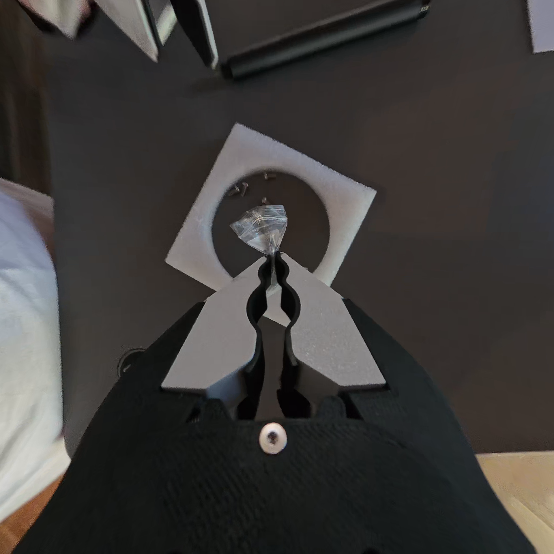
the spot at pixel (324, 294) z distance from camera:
4 in
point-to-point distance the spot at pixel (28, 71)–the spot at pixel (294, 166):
83 in
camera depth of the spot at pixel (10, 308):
6 in
